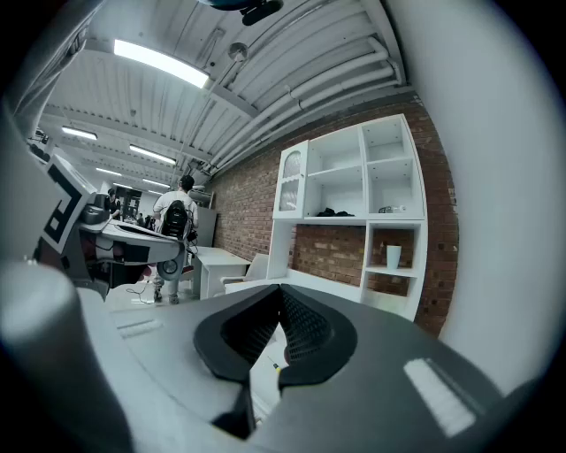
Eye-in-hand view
Query: Length of the straight line joining the spot at pixel <181, 133> and the spot at pixel <261, 232>, in inches?
Result: around 118 inches
Query: For the log: distance between the spot at pixel <362, 125> and the spot at pixel <370, 145>, in inches?
Result: around 9 inches
Query: Tell me how far into the scene the spot at pixel <370, 145> sits, measured from the camera. Use inches.
Result: around 34 inches
